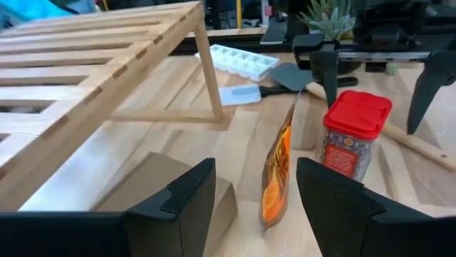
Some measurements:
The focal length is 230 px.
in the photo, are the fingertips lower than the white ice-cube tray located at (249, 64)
Yes
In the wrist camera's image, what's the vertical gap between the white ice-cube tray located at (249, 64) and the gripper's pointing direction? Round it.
Up: 2 centimeters
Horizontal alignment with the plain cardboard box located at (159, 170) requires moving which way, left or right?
Left
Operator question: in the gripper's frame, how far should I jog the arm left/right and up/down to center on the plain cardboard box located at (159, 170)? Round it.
Left: 8 centimeters and down: 6 centimeters
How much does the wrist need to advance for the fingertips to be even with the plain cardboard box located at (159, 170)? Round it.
11 centimeters
